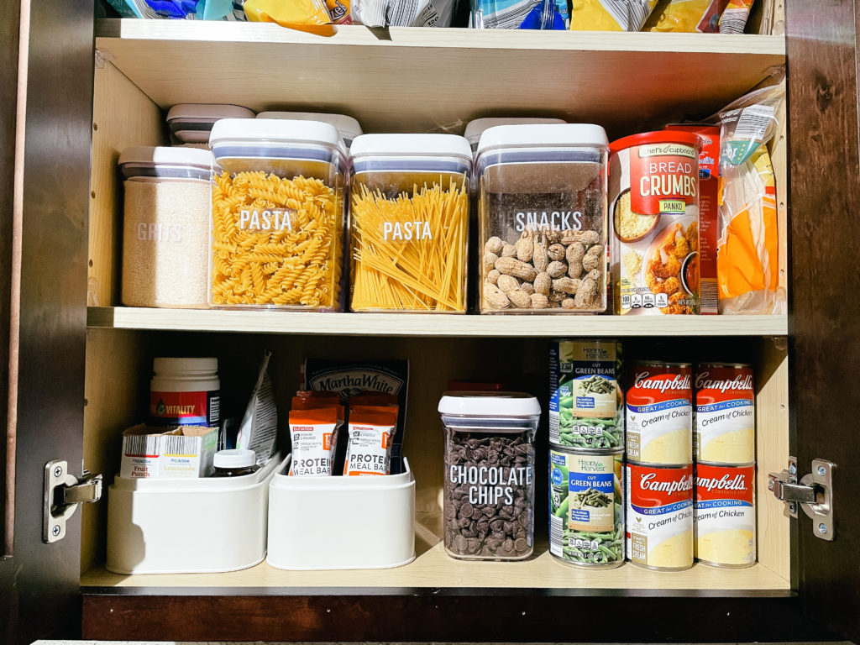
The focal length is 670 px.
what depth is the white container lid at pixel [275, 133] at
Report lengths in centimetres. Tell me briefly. It's roughly 65.5 centimetres from the lens.
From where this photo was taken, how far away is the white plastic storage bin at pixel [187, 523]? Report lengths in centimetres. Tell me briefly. It's 67.9 centimetres away.
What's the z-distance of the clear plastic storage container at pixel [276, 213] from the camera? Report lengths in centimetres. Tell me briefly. Close to 65.3 centimetres.
